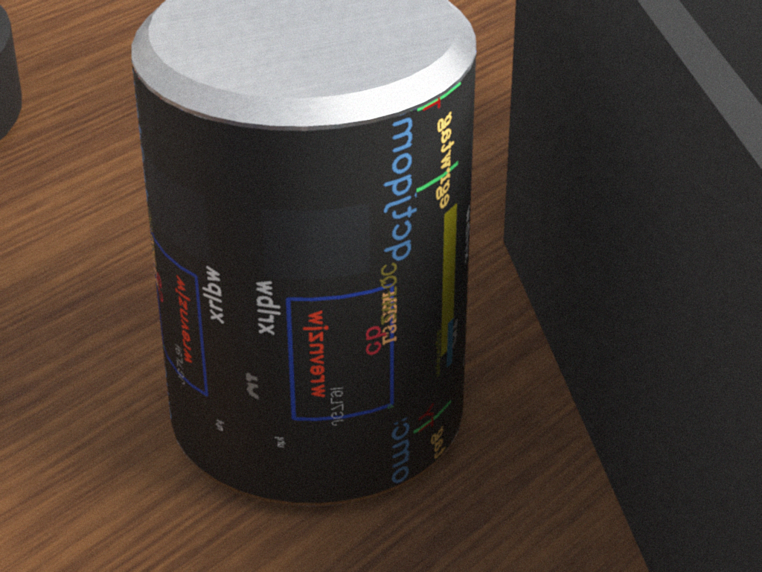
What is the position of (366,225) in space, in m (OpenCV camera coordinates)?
(-0.003, -0.013, 0.318)

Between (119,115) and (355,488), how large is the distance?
8.23 inches

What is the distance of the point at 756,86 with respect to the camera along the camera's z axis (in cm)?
43.1

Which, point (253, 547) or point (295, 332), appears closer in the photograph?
point (295, 332)

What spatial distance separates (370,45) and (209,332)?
0.073 metres

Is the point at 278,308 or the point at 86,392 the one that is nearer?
the point at 278,308

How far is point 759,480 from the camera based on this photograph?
0.907 feet

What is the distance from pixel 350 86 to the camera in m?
0.306

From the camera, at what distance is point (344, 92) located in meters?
0.304

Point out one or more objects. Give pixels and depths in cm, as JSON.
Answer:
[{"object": "can", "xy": [309, 236], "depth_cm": 31.6}]

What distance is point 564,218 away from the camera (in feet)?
1.270

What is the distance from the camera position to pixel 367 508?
1.201ft

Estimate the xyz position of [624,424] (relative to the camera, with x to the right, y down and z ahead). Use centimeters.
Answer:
(5.6, 3.2, 35.5)

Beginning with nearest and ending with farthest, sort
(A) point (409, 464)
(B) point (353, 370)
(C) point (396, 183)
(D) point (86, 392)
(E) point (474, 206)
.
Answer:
(C) point (396, 183)
(B) point (353, 370)
(A) point (409, 464)
(D) point (86, 392)
(E) point (474, 206)

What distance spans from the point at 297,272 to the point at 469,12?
0.935 ft

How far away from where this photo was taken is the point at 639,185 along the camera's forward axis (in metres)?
0.325

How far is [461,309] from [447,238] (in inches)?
1.07

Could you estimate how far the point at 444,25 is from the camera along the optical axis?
328 millimetres
